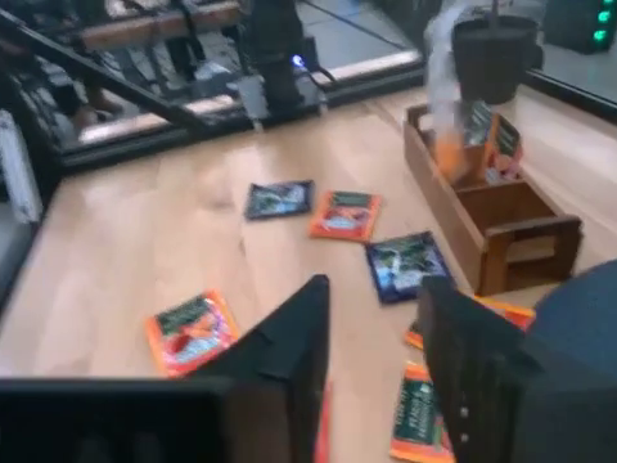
L/R offset from the fingertips to the wooden compartment tray near column 513, row 237 (centimeters): right 11.5
remaining fingertip advance to the wooden compartment tray near column 513, row 237 (centimeters): 18.6
